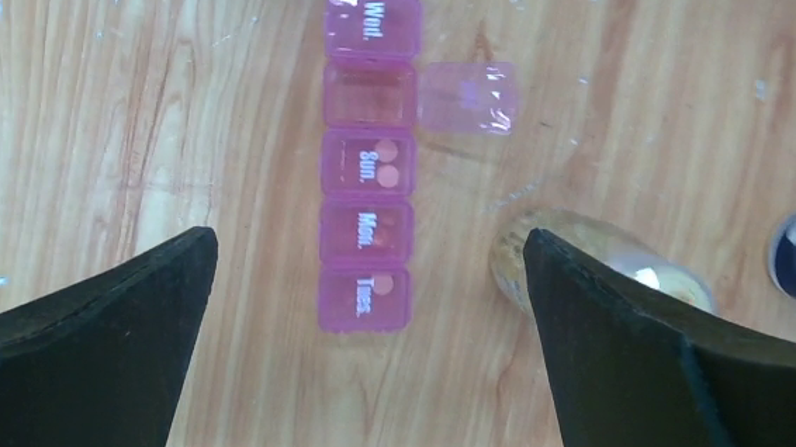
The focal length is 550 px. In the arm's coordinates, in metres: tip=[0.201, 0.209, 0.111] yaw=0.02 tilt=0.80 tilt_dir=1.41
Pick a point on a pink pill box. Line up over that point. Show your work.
Pink pill box: pixel (360, 301)
Spot straight below the gripper: (341, 204)
Offset right in the picture: about 0.007 m
Offset up in the picture: about -0.041 m
Picture right, in the arm's axes = (cos(yaw), sin(yaw)) = (cos(0.02), sin(0.02)) = (1.000, 0.020)
Picture up, in the arm's axes = (-sin(yaw), cos(yaw)) = (-0.020, 1.000)
Move = offset right * picture right + offset up * picture up = 0.007 * (1.000, 0.020) + (-0.041) * (-0.020, 1.000) = (0.008, -0.041) m
Goal = tip + move = (0.201, 0.209) + (0.008, -0.041) = (0.209, 0.168) m
Distance to move = sqrt(0.008^2 + (-0.041)^2) = 0.042 m
Lined up before the move (within 0.02 m)? 0.042 >= 0.02, so no
